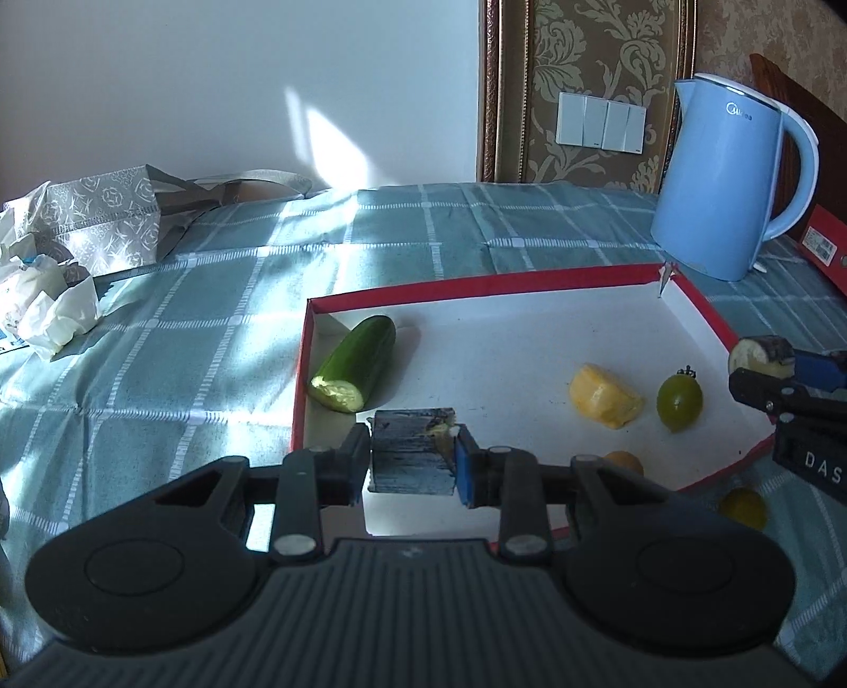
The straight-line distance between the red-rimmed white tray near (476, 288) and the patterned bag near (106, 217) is 440 mm.
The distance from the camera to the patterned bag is 359 mm.
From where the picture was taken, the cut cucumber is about 231 mm away.
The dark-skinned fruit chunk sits 130 mm from the camera.
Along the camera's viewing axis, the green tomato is 201 mm out.
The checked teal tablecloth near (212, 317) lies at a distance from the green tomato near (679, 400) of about 368 mm.
